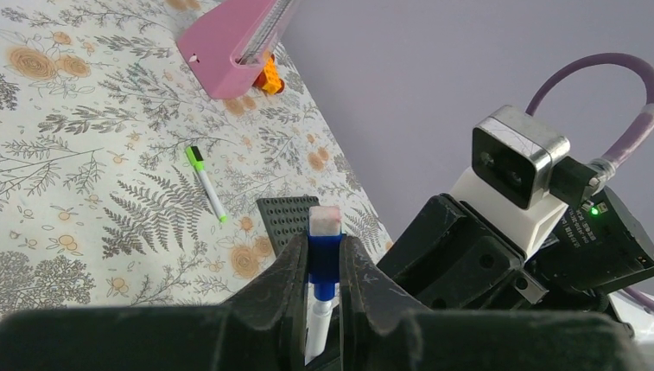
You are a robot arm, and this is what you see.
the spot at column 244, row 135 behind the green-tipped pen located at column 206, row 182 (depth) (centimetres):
10.6
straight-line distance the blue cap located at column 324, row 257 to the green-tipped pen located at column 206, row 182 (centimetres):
38.2
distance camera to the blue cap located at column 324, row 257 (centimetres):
13.3
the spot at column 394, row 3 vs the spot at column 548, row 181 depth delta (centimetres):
55.6
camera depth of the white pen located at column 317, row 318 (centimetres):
16.2
